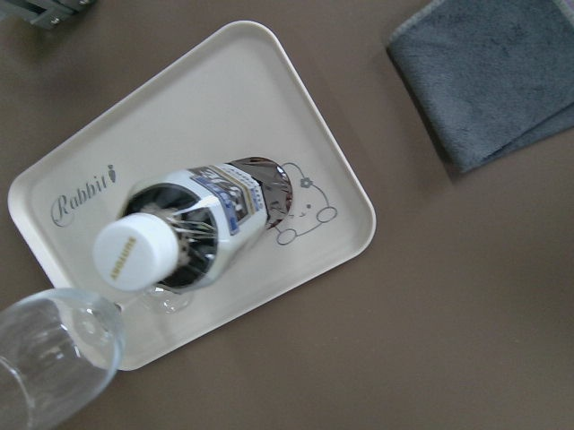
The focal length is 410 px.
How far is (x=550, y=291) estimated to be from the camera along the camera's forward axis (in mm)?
341

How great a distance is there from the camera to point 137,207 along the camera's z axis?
0.193m

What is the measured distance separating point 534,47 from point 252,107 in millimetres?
222

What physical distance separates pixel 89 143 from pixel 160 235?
271 millimetres

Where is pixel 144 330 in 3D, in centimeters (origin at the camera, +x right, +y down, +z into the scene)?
(-14.3, 11.6, 41.4)

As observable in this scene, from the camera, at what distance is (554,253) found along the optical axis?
33.5 cm

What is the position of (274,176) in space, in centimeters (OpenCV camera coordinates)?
(-1.0, -3.0, 32.8)

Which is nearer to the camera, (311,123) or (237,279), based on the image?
(311,123)

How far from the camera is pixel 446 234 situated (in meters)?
0.348

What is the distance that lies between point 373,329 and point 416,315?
0.040m

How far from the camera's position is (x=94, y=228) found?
0.404 meters

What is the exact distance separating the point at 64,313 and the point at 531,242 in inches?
13.64

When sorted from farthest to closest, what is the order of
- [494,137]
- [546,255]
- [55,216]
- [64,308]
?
1. [55,216]
2. [546,255]
3. [494,137]
4. [64,308]

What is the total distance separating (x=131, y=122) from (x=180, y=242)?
24.1 cm

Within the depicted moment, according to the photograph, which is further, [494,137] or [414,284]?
[414,284]

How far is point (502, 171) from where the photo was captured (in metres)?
0.332

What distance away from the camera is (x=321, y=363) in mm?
388

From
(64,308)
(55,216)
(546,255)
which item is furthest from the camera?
(55,216)

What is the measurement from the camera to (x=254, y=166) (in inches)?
12.41

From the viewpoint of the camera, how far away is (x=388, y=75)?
1.097 feet

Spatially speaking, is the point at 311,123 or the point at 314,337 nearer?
the point at 311,123

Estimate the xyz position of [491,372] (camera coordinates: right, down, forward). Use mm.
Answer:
(177, 138, 360)

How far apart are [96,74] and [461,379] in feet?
1.402
